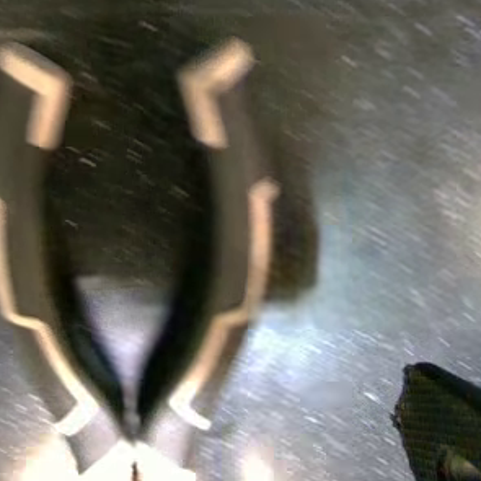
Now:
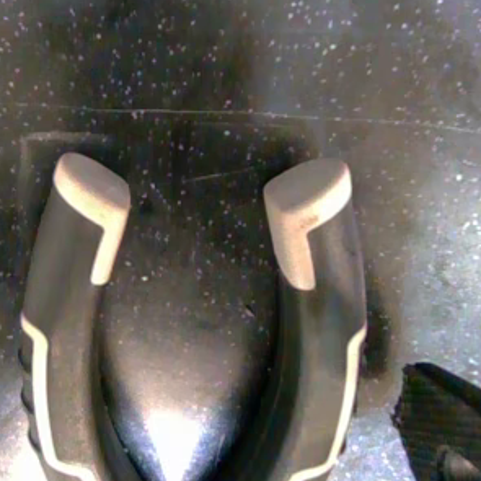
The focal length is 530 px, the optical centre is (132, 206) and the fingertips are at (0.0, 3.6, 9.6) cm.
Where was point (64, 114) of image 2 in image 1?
[7, 13]
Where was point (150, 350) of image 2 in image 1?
[96, 230]
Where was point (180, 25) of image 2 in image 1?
out of view
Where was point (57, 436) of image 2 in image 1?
[16, 292]
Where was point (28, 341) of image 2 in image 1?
out of view
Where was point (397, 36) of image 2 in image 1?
out of view
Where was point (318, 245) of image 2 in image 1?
[221, 105]
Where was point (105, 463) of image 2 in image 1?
[62, 322]
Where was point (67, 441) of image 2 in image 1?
[26, 298]
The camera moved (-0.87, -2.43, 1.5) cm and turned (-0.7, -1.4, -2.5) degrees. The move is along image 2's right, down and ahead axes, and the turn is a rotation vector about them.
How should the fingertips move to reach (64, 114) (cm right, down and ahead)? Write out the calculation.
Match in image 1: (7, 13)
Lens distortion: small
With the camera's turn undone = (7, 13) rotated by (0.7, 1.4, 2.5) degrees = (29, 2)
Shift in y = 2 - 114 = -112 px
Pixels from centre = 2 - 206 = -204 px
Depth = (focal length · move down - pixels from centre · move ahead) / shift = (530 · (-2.43) - (-204) · 1.5) / (-112) = (-1287.9 - (-306)) / (-112) = -981.9 / (-112) = 8.8 cm
Right of the camera = (x - centre x) · depth / focal length = (64 - 132) · 8.8 / 530 = -1.1 cm
Down from the camera = (y - centre y) · depth / focal length = (114 - 206) · 8.8 / 530 = -1.5 cm
From the fingertips = (right, down, depth) - fingertips = (-1.1, -1.5, 8.8) - (0.0, 3.6, 9.6) = (-1.1, -5.1, -0.8) cm
Between the fingers? no
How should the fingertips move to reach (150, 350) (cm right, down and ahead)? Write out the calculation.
Match in image 1: (96, 230)
Lens distortion: small
With the camera's turn undone = (96, 230) rotated by (0.7, 1.4, 2.5) degrees = (108, 222)
Shift in y = 222 - 350 = -128 px
Pixels from centre = 222 - 206 = 16 px
Depth = (focal length · move down - pixels from centre · move ahead) / shift = (530 · (-2.43) - 16 · 1.5) / (-128) = (-1287.9 - 24) / (-128) = -1311.9 / (-128) = 10.2 cm
Right of the camera = (x - centre x) · depth / focal length = (150 - 132) · 10.2 / 530 = 0.3 cm
Down from the camera = (y - centre y) · depth / focal length = (350 - 206) · 10.2 / 530 = 2.8 cm
From the fingertips = (right, down, depth) - fingertips = (0.3, 2.8, 10.2) - (0.0, 3.6, 9.6) = (0.3, -0.8, 0.6) cm
Between the fingers? maybe
